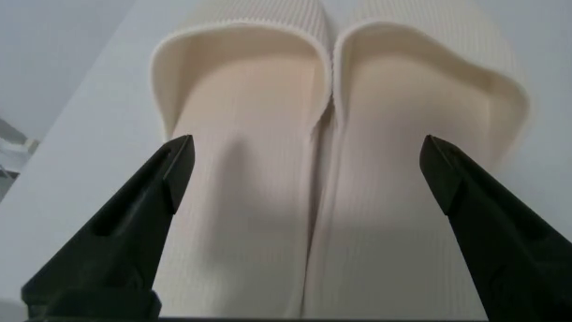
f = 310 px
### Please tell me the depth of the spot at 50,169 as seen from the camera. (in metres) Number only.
0.172

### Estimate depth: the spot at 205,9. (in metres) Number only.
0.160

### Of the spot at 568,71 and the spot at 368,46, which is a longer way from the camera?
spot at 568,71

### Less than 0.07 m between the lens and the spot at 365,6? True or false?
False.

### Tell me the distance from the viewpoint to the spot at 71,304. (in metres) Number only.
0.057

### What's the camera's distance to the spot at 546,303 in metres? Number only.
0.065

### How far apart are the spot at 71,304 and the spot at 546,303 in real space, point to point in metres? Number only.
0.097

